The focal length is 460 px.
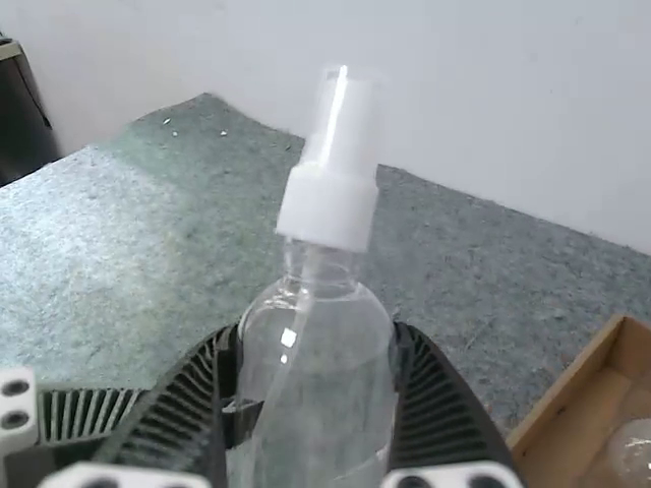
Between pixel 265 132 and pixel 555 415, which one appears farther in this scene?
pixel 265 132

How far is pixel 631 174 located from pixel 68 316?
0.491m

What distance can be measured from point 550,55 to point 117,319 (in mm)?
419

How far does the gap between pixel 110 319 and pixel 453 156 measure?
0.364m

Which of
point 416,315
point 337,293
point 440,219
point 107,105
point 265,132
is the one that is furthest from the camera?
point 107,105

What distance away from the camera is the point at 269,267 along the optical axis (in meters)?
0.424

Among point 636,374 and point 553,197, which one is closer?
point 636,374

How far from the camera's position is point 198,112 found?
68.0 cm

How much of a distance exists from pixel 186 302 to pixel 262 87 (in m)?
0.337

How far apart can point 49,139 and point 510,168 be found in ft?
3.945

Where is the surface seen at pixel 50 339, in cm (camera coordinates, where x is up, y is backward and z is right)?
(-7.7, -37.6, -23.2)

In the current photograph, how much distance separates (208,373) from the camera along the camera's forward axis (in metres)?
0.099

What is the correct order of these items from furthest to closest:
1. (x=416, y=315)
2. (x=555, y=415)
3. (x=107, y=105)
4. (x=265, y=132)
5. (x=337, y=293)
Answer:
(x=107, y=105), (x=265, y=132), (x=416, y=315), (x=555, y=415), (x=337, y=293)

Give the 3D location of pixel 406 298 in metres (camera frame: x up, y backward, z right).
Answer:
(-0.045, -0.387, 0.061)

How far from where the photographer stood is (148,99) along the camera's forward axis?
809 mm

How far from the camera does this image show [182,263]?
1.429ft

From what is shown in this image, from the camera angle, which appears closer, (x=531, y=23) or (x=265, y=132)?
(x=531, y=23)

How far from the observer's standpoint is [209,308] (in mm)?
391

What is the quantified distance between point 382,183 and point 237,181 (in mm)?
171

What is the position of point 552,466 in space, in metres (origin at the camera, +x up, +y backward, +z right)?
(-0.134, -0.280, 0.133)

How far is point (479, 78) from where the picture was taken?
0.422 meters

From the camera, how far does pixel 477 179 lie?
48.3 cm

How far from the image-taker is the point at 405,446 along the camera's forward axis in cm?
8.5
